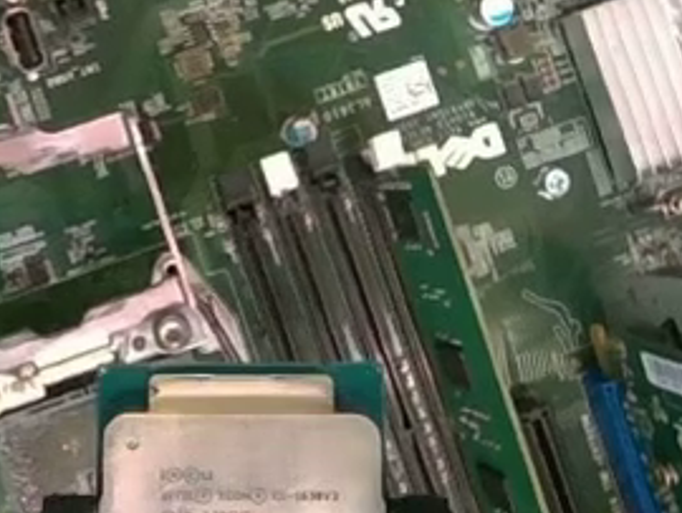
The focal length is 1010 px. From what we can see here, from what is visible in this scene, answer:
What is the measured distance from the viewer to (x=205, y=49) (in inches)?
9.05

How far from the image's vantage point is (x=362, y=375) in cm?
16.9

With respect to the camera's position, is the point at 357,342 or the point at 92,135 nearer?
the point at 92,135

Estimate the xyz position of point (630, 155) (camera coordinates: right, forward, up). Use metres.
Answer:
(0.065, 0.242, 0.024)

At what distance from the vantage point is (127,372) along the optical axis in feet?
0.520

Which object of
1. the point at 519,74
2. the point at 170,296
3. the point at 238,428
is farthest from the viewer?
the point at 519,74

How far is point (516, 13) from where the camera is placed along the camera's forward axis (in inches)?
9.64

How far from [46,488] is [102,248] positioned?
0.057 metres

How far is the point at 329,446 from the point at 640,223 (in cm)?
12.9

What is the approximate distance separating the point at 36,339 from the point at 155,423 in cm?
7.4

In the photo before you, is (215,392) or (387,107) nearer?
(215,392)

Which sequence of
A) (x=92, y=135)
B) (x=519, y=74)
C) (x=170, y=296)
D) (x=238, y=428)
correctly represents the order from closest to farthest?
(x=238, y=428) → (x=92, y=135) → (x=170, y=296) → (x=519, y=74)

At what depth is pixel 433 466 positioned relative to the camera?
0.816 feet

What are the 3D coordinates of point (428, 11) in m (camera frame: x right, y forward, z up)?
(0.021, 0.240, 0.058)

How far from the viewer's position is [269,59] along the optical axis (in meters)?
0.234

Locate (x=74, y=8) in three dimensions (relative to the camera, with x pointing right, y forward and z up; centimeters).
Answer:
(-6.1, 22.1, 5.7)

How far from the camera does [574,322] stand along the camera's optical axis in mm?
256

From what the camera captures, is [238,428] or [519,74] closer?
[238,428]

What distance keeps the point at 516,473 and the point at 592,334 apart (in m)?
0.043

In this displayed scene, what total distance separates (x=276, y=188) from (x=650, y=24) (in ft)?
0.316

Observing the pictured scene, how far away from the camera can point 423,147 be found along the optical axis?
0.243m

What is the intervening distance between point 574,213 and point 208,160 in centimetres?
8.9

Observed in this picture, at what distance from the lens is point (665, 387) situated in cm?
22.4
